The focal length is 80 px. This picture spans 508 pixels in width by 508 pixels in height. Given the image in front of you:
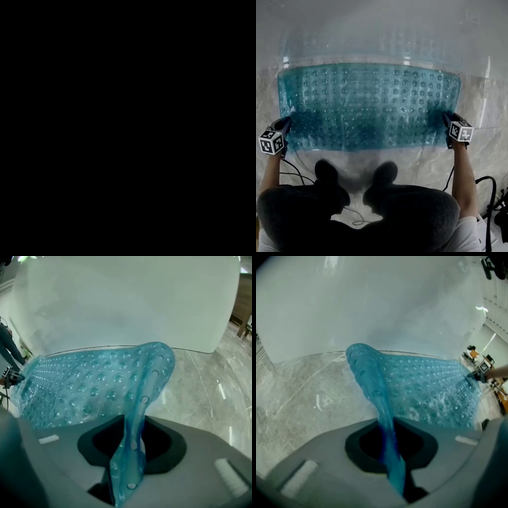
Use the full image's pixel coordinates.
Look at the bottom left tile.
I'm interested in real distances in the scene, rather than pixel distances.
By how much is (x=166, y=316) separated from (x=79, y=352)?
0.324m

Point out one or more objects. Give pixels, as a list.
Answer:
- mat (85, 388)

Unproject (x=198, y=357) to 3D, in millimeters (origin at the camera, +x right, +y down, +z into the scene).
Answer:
(220, -73, 167)

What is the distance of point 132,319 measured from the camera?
0.569ft

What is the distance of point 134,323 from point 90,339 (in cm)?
17.6

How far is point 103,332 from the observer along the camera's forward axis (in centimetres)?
22.5

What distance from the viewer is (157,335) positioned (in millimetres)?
191

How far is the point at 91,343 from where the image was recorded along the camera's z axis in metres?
0.272

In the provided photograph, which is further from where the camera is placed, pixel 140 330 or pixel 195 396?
pixel 140 330

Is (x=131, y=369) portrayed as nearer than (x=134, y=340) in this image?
Yes

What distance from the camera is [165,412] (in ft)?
0.431

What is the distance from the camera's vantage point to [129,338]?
22.1 cm

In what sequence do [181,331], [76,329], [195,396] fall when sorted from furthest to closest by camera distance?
[76,329] → [181,331] → [195,396]

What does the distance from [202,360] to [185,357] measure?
0.061 metres

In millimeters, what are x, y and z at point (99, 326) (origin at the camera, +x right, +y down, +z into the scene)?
(-91, -177, 212)

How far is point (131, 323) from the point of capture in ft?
0.599

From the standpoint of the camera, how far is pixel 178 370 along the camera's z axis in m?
0.161

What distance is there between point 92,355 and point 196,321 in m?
0.335
